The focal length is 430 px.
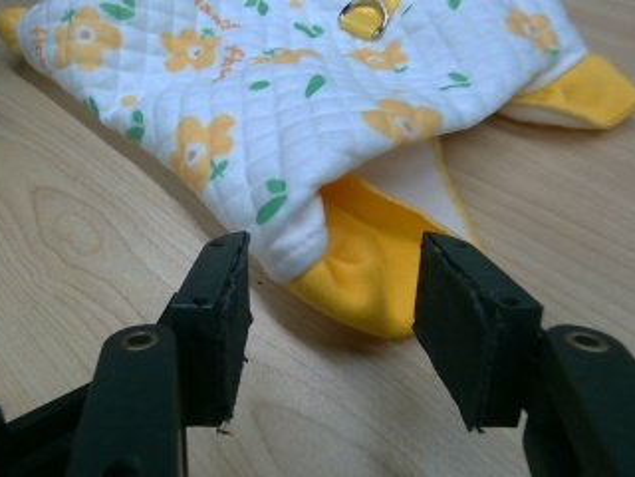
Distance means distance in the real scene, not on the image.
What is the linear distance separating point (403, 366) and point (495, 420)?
0.055 m

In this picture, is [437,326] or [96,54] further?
[96,54]

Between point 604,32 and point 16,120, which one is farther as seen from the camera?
point 604,32

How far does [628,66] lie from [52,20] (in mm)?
268

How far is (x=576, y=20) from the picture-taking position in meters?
0.238

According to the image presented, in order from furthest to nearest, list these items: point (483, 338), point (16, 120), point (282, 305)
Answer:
1. point (16, 120)
2. point (282, 305)
3. point (483, 338)

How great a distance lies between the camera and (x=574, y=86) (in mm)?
183

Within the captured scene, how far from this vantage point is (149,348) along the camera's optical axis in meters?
0.064

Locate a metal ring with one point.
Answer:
(364,16)

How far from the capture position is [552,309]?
14.1 cm

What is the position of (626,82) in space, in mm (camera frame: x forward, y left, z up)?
(186, -129, 65)

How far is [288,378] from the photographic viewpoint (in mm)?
126

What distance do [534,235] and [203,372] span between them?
5.15 inches

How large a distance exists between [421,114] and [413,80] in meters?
0.034

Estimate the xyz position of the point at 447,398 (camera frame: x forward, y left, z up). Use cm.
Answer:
(12.4, -3.7, -4.5)

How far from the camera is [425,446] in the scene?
0.117m

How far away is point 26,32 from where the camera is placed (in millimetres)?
186

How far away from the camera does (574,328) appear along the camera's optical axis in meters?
0.070
